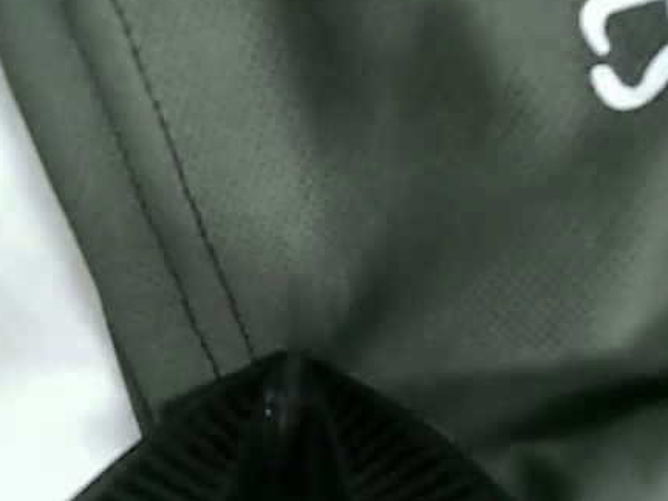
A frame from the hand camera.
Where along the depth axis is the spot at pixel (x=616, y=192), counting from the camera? About 9.5 cm
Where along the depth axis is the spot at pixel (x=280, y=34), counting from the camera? About 9.7 cm
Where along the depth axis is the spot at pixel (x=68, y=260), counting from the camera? About 11.6 cm
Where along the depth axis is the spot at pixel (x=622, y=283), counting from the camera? About 10.3 cm
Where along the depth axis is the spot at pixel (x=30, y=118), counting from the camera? About 10.5 cm
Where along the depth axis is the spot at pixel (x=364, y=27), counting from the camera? About 9.3 cm
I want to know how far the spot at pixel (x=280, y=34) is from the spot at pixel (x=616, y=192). About 5.0 cm
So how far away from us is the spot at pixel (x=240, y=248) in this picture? About 10.9 cm
